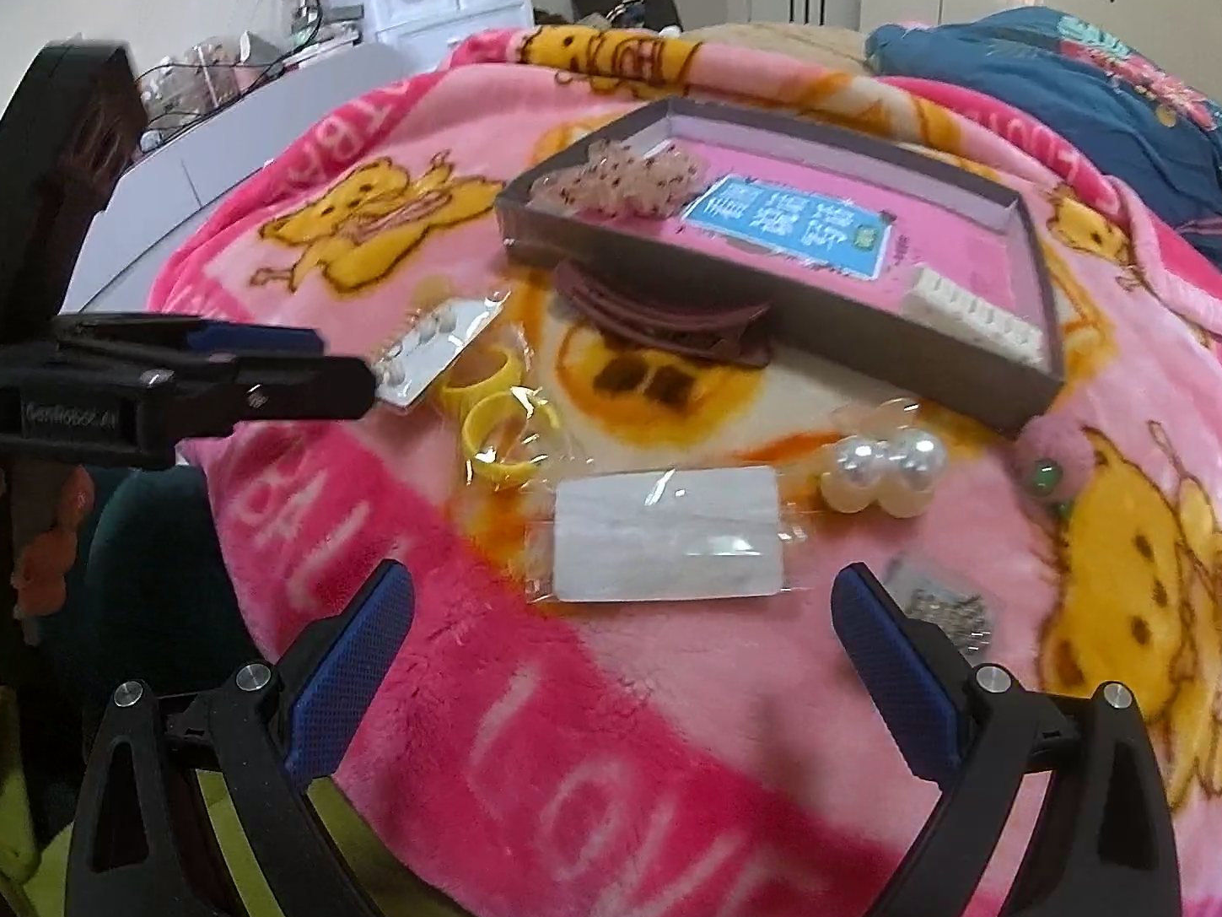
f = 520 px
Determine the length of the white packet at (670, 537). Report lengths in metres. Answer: 0.071 meters
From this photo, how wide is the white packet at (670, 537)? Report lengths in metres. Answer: 0.040 meters
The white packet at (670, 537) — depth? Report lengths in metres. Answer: 0.153 meters
